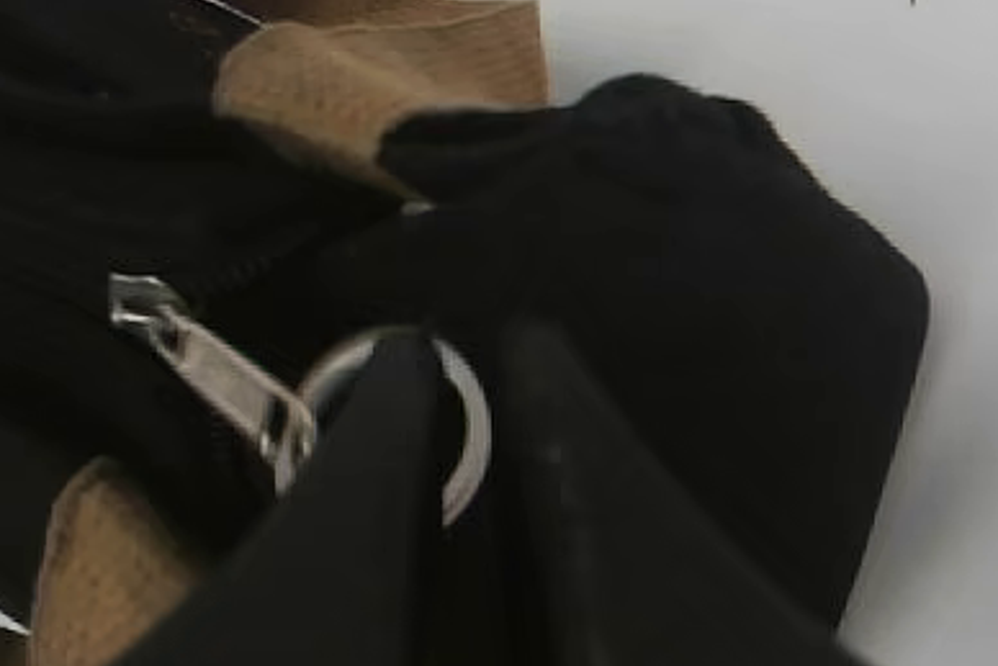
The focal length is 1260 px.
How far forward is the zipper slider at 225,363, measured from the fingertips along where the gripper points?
2.9 centimetres
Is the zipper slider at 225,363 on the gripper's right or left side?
left
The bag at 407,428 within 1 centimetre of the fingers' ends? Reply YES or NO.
NO
